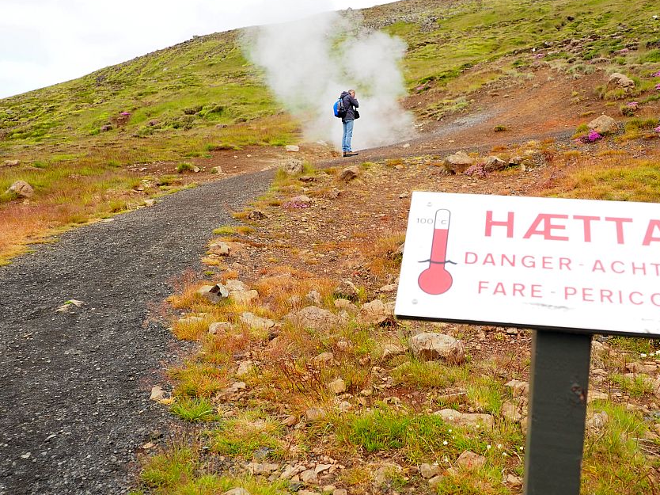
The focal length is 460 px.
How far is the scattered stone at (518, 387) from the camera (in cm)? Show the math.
Opposite edges: (505, 385), (529, 385)
Physical size ≈ 22.1 cm
Size in the image = 529 - 505 = 24 px
Distance = focal length * physical size / size in the image = 460 * 22.1 / 24 = 423.6 cm
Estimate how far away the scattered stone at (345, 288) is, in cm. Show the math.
Opposite edges: (334, 292), (359, 292)
Physical size ≈ 35.9 cm
Size in the image = 359 - 334 = 25 px
Distance = focal length * physical size / size in the image = 460 * 35.9 / 25 = 660.6 cm
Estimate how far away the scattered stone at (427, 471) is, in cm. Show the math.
Opposite edges: (418, 470), (440, 470)
Physical size ≈ 16.0 cm
Size in the image = 440 - 418 = 22 px
Distance = focal length * physical size / size in the image = 460 * 16.0 / 22 = 334.5 cm
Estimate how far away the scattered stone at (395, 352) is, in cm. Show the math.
Opposite edges: (381, 357), (406, 350)
Physical size ≈ 27.6 cm
Size in the image = sqrt((406 - 381)^2 + (357 - 350)^2) = 26 px
Distance = focal length * physical size / size in the image = 460 * 27.6 / 26 = 488.3 cm
